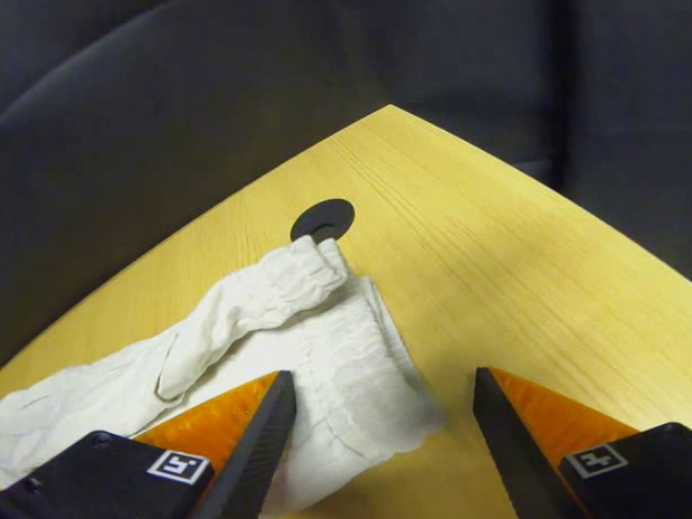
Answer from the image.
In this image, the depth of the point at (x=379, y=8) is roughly 24.6 cm.
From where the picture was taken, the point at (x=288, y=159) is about 37.6 cm away.
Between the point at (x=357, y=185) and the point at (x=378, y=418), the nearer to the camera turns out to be the point at (x=378, y=418).
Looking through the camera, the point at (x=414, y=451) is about 13.8 cm away.
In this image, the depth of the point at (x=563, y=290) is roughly 16.4 cm.
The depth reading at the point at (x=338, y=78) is 30.4 cm.
